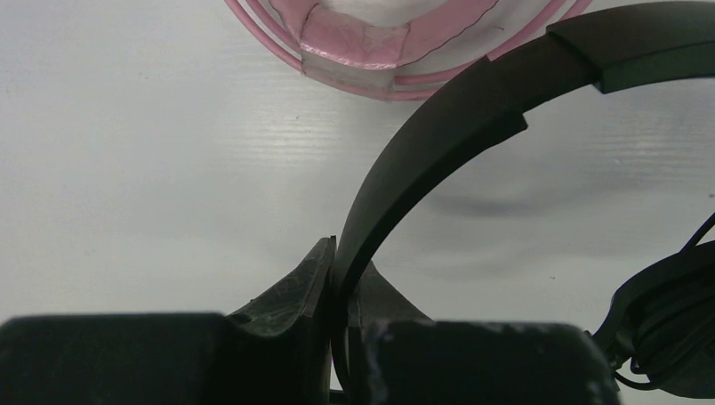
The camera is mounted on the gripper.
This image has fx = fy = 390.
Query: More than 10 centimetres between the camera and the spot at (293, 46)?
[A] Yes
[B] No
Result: A
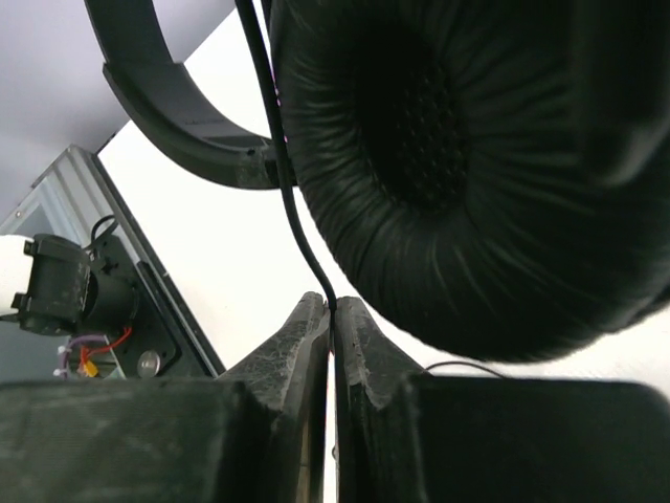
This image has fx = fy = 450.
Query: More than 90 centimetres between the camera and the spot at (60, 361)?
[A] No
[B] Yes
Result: A
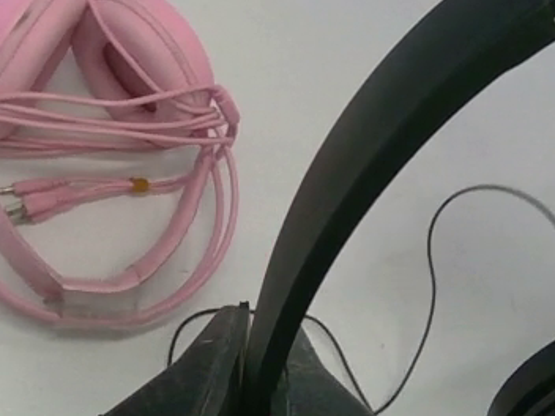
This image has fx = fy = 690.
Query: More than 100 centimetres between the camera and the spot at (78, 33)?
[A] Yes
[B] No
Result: B
